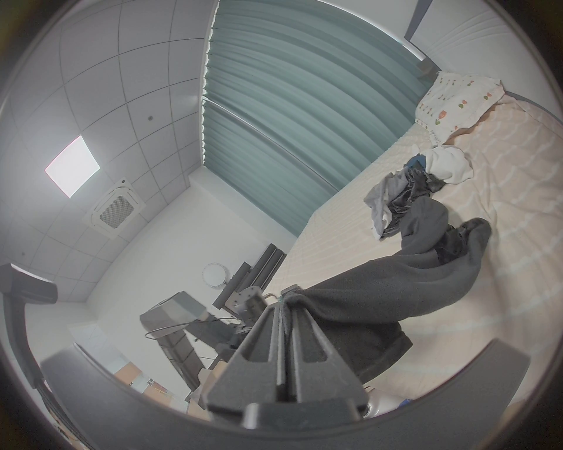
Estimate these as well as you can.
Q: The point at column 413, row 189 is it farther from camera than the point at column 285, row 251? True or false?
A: False.
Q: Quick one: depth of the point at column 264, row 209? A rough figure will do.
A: The camera is 3.3 m from the point at column 264, row 209.
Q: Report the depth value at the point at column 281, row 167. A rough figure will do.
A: Approximately 2.2 m.
